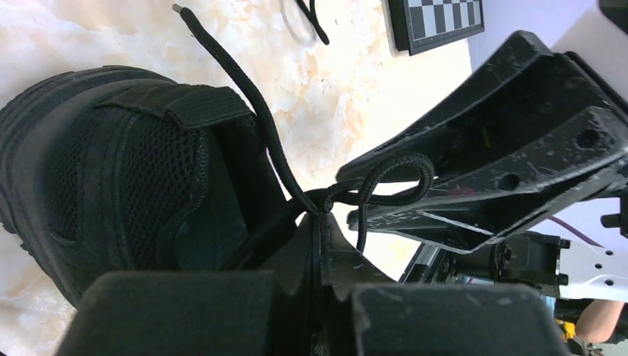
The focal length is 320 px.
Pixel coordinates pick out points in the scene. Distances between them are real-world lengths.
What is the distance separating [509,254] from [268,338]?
1.631ft

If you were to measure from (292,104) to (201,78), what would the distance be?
0.078 m

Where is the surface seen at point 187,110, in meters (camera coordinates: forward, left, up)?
(0.080, 0.033, 0.017)

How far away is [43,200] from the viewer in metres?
0.098

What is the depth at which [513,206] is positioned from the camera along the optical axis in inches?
6.56

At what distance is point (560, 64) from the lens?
0.151m

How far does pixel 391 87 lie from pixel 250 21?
0.199 metres

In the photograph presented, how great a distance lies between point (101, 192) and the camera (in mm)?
85

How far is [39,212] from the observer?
101 mm

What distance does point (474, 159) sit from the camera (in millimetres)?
185

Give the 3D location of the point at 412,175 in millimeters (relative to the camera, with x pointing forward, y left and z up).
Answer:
(204, -60, 2)

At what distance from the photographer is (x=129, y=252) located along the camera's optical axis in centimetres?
8.6

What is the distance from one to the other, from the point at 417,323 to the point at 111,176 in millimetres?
83

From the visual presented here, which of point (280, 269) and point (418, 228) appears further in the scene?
point (418, 228)

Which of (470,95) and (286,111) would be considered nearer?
(470,95)

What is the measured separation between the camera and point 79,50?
15.1cm

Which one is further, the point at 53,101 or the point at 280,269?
the point at 53,101
